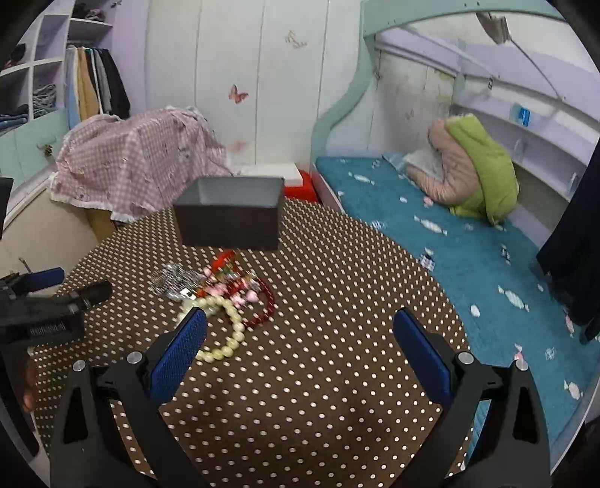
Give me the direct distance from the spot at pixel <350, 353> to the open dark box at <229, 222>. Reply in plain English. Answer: Estimated: 20.5 centimeters.
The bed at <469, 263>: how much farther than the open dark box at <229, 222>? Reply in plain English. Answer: 44.5 centimeters behind.
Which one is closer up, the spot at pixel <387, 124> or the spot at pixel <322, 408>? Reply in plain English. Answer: The spot at pixel <322, 408> is closer.
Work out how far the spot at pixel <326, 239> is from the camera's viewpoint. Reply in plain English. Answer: The camera is 33.2 centimeters from the spot at pixel <326, 239>.
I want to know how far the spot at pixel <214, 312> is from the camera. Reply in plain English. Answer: Roughly 21.9 centimeters.
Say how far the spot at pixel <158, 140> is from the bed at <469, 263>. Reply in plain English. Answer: The distance is about 133.7 centimeters.
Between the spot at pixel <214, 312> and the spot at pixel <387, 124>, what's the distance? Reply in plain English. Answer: Looks like 169.7 centimeters.
